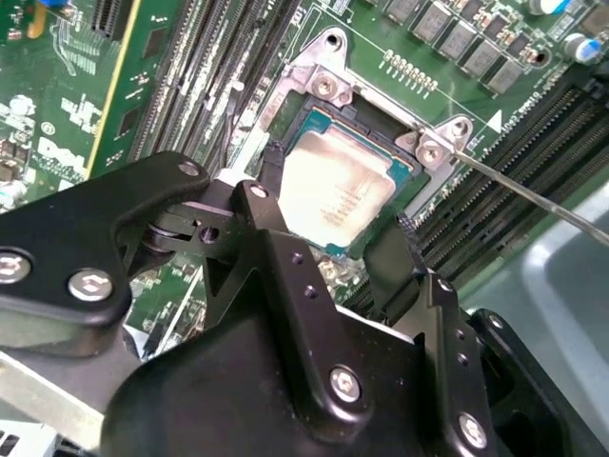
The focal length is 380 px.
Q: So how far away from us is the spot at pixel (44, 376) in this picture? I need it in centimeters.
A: 5.5 cm
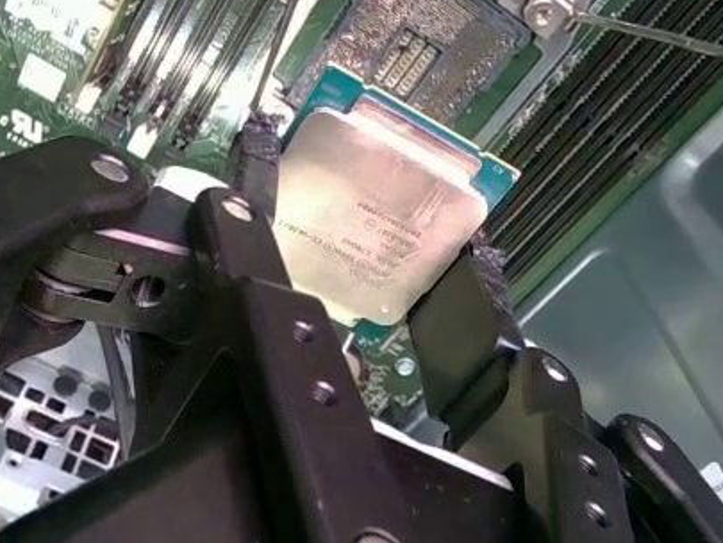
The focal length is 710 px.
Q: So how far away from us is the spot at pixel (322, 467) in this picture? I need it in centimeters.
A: 6.8 cm
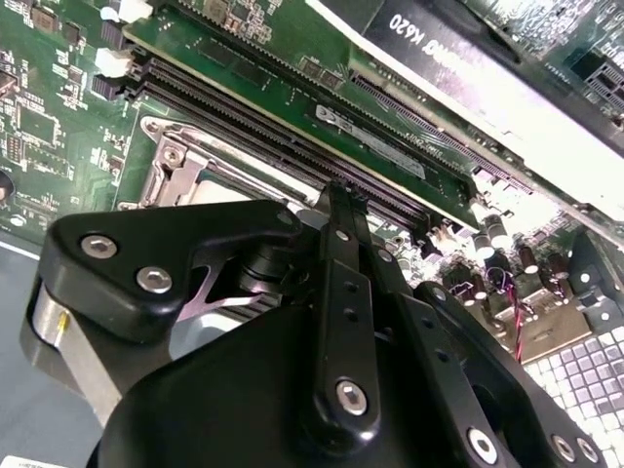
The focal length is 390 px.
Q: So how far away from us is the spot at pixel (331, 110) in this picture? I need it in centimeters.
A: 14.1 cm
